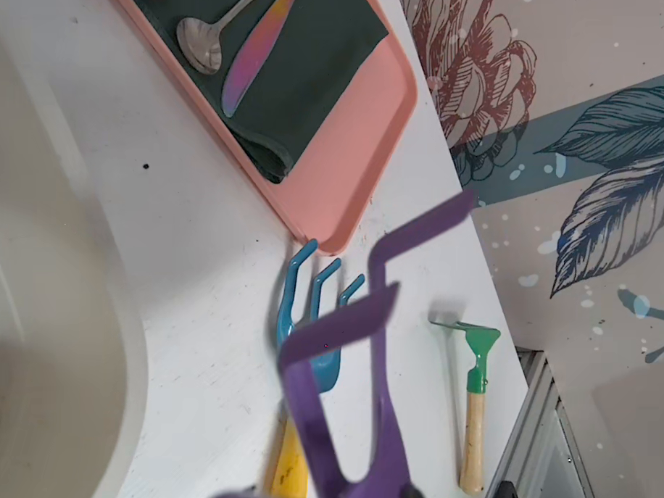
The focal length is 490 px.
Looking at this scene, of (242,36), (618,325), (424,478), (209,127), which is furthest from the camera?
(618,325)

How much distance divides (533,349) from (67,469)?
0.683m

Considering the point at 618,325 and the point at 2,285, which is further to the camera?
the point at 618,325

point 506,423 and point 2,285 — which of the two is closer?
point 2,285

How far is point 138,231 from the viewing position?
0.271 meters

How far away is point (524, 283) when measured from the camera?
0.698m

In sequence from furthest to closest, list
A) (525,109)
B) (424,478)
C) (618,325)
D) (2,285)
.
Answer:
(618,325) > (525,109) > (424,478) > (2,285)

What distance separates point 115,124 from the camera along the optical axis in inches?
10.65

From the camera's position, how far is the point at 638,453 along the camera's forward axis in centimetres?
7.2

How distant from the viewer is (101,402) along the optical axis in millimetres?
178

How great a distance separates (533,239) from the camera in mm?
665

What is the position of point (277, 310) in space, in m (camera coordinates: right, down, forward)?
(-0.038, 0.039, 0.340)

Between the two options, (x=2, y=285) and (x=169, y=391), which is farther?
(x=169, y=391)

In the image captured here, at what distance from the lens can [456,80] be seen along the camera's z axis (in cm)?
64.0

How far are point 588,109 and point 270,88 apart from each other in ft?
1.332

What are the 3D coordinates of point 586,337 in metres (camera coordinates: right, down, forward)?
(0.348, 0.112, 0.678)

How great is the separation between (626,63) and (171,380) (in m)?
0.551

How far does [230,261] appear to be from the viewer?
0.317 metres

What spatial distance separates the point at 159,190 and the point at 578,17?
50.0cm

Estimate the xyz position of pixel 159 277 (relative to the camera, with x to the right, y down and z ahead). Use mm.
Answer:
(-98, 14, 276)

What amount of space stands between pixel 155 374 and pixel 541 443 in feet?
1.840

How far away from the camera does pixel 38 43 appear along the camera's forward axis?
0.245 meters

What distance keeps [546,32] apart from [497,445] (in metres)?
0.445
